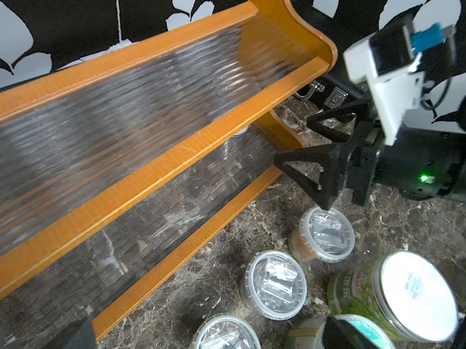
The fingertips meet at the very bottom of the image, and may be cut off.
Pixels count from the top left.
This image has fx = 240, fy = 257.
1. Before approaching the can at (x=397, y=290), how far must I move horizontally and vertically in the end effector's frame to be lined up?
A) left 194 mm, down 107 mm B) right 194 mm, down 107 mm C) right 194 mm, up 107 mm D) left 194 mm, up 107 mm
B
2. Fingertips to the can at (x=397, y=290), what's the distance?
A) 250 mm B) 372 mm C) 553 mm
A
